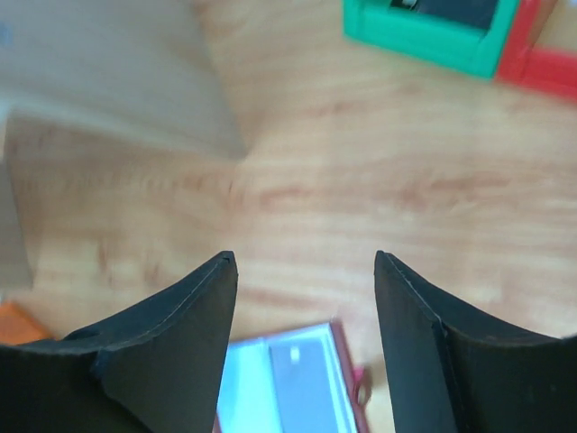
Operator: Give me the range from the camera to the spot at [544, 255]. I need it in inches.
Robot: 10.2 inches.
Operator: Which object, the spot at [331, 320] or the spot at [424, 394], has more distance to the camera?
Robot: The spot at [331, 320].
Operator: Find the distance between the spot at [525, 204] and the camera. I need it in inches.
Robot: 10.5 inches.
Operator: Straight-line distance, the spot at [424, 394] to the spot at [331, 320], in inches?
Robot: 10.1 inches.
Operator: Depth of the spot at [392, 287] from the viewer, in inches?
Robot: 4.4 inches.
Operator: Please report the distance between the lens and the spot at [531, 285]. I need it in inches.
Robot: 10.4 inches.
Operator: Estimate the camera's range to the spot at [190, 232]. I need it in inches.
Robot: 16.3 inches.
